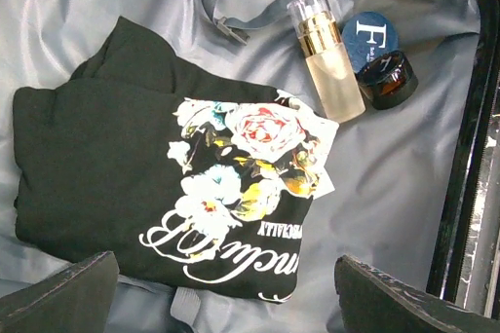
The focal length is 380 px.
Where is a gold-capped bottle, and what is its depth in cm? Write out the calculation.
Location: (327, 59)
Edge pixels: (307, 63), (345, 50)
Apparent size = √((345 - 307)² + (63 - 50)²) = 40 px
Actual size ≈ 3.7 cm
Distance = focal length · actual size / apparent size = 380 · 3.7 / 40 = 35.1 cm
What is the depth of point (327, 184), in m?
0.360
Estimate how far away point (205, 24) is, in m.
0.364
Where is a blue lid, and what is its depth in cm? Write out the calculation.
Location: (368, 35)
Edge pixels: (354, 17), (378, 57)
Apparent size = √((378 - 354)² + (57 - 17)²) = 47 px
Actual size ≈ 4.5 cm
Distance = focal length · actual size / apparent size = 380 · 4.5 / 47 = 36.4 cm
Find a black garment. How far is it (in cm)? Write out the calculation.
Location: (191, 208)
Edge pixels: (13, 122), (314, 189)
Apparent size = √((314 - 13)² + (189 - 122)²) = 308 px
Actual size ≈ 25.0 cm
Distance = focal length · actual size / apparent size = 380 · 25.0 / 308 = 30.8 cm
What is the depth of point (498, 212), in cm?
42.6
